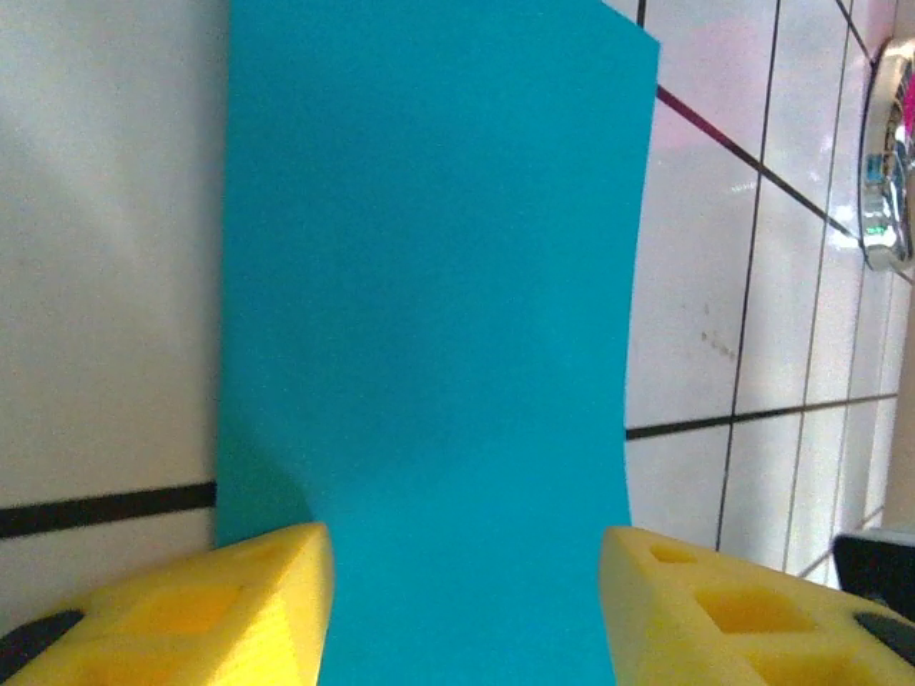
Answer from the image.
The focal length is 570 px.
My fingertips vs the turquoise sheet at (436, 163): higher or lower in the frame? Lower.
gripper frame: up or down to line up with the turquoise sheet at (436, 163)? Up.
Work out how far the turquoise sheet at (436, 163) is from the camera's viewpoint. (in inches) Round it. 4 inches.
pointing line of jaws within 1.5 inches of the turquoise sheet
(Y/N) N.
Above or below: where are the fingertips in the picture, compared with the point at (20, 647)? Above.
